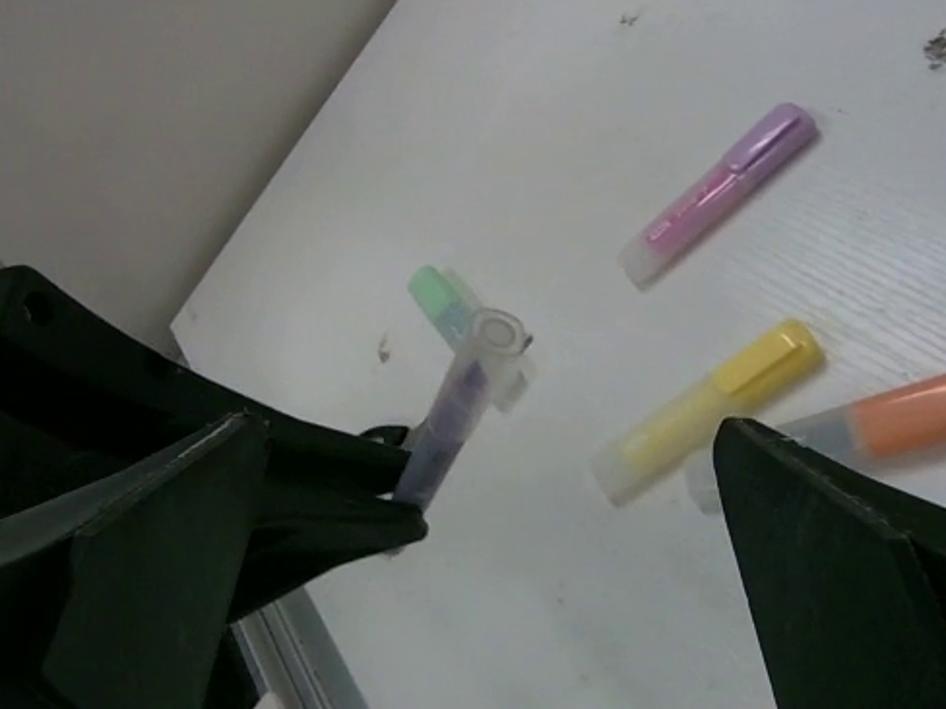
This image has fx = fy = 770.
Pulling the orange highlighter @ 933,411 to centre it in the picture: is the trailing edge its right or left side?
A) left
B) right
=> B
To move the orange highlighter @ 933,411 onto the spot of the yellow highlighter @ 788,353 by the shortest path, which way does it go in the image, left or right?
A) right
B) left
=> B
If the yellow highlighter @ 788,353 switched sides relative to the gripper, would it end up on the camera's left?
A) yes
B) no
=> A
